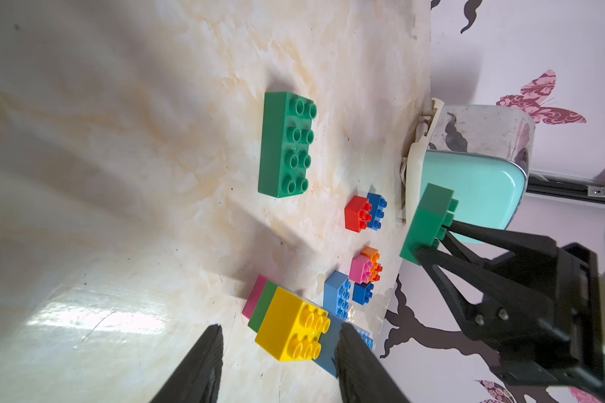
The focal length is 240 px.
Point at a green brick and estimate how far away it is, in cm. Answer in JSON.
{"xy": [290, 111], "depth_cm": 14.9}
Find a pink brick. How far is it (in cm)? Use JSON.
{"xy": [361, 265], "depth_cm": 35.4}
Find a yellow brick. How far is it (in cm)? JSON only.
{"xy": [294, 324], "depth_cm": 13.0}
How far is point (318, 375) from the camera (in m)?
0.349
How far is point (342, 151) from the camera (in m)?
0.258
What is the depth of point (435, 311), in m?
0.710
